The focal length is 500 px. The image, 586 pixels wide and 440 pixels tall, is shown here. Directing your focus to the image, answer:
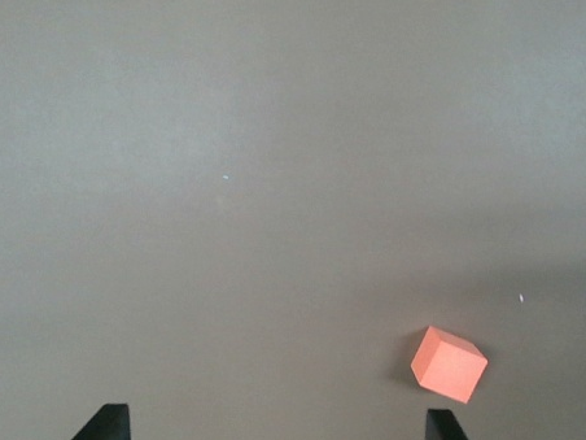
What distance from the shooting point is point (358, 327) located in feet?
2.085

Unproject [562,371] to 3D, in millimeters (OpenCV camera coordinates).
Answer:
(353, 199, 634)

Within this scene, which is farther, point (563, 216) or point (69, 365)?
point (69, 365)

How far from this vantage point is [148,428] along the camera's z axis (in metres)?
0.660

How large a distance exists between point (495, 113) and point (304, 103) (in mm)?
231

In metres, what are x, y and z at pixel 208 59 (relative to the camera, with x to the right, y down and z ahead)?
(-0.099, -0.188, 0.603)

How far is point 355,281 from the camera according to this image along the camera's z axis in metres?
0.629

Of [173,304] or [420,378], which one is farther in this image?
[173,304]

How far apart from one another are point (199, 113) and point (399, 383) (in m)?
0.424

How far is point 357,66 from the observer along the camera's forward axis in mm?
599

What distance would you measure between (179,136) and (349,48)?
0.227 m

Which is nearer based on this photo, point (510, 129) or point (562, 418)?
point (510, 129)

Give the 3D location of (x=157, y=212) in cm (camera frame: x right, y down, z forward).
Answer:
(-16.6, -0.9, 62.6)

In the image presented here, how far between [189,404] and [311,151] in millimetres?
364

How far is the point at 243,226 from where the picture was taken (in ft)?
2.051

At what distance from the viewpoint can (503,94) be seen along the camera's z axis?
23.50 inches

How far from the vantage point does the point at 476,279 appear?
0.624m

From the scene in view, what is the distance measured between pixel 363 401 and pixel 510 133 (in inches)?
15.19

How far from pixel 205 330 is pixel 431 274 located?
295 millimetres

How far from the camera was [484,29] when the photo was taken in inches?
23.21

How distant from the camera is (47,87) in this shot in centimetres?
61.3
